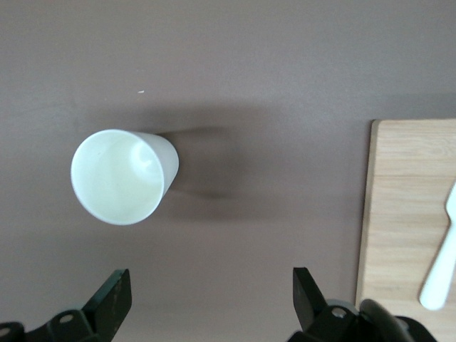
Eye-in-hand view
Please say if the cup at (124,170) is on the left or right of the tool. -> Easy: left.
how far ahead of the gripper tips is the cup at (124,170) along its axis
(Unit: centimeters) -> About 12.5cm, forward only.
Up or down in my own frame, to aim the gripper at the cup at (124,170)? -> Shift up.
